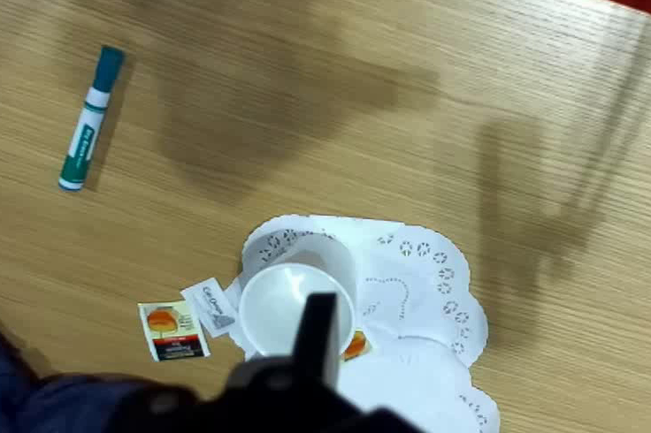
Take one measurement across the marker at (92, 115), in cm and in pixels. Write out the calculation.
True span ≈ 13.5 cm
Edge pixels: (68, 190), (114, 48)
Apparent span = √((114 - 68)² + (190 - 48)²) = 149 px
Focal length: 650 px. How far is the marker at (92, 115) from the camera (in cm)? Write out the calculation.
Depth = focal length · true span / apparent span = 650 · 13.5 / 149 = 58.9 cm
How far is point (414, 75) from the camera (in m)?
0.534
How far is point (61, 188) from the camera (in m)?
0.592
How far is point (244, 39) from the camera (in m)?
0.530
